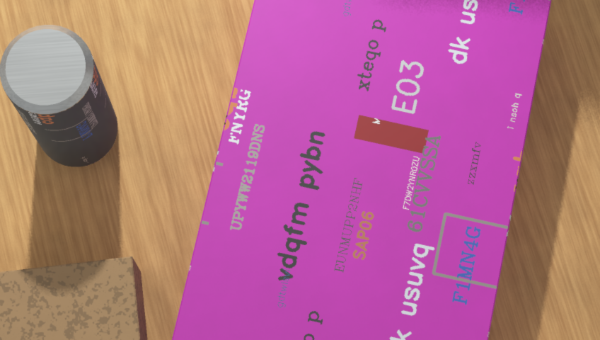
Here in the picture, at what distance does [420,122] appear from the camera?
0.834m

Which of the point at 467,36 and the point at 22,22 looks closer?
the point at 467,36

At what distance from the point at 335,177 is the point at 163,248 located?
0.419 ft

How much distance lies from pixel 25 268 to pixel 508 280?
31.2cm

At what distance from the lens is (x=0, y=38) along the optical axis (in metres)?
0.899

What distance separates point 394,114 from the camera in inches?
32.86

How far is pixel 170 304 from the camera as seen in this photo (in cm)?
86.0

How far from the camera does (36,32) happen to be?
76.0cm

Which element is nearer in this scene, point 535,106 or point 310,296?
point 310,296

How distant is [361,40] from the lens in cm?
84.5

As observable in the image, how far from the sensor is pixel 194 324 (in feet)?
2.629

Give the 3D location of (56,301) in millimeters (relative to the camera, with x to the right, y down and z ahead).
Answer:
(-145, 78, 800)

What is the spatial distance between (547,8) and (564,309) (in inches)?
7.61

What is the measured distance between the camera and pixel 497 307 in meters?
0.864

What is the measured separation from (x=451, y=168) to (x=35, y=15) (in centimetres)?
30.0

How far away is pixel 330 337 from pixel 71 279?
159mm

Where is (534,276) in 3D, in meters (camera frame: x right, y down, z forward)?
(0.152, 0.069, 0.870)

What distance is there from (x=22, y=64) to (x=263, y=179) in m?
0.163

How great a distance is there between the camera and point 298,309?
805 mm

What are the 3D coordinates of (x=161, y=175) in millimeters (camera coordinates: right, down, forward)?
(-91, 3, 880)

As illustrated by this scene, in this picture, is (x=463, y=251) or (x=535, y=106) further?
(x=535, y=106)
